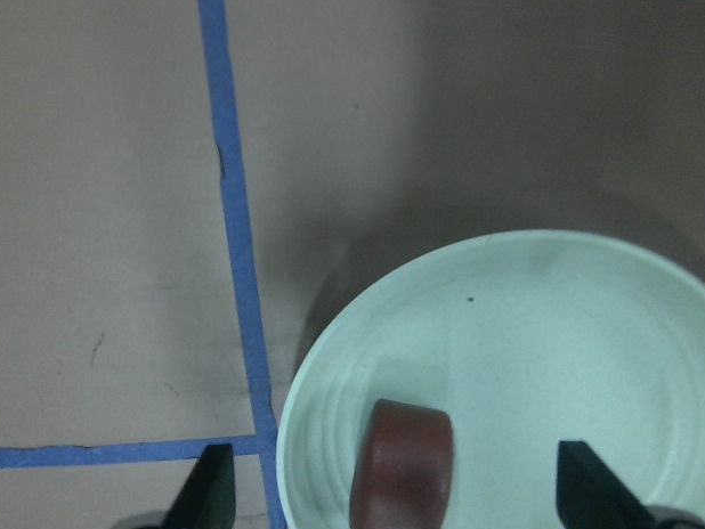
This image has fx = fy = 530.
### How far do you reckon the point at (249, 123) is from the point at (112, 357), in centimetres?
around 12.0 centimetres

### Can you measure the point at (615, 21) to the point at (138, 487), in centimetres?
around 28.7 centimetres

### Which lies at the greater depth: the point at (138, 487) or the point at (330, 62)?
the point at (138, 487)

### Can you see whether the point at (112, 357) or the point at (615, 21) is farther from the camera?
the point at (112, 357)

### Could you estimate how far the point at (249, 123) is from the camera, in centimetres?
around 20.9 centimetres

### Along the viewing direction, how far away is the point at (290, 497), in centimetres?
around 21.9 centimetres

